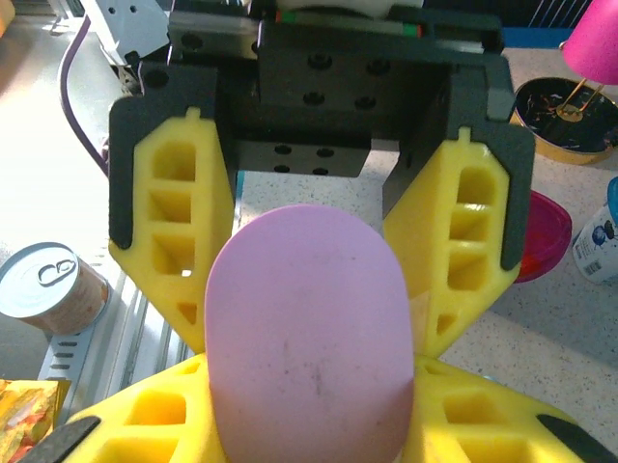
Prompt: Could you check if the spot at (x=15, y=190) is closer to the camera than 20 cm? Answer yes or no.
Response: no

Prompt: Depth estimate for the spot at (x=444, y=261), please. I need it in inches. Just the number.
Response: 4.0

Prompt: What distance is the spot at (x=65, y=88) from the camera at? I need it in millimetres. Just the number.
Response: 340

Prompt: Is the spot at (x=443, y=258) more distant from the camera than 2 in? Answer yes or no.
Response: yes

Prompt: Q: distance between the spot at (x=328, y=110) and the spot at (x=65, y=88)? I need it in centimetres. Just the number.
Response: 32.9

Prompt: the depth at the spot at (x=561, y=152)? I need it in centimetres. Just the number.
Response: 49.6

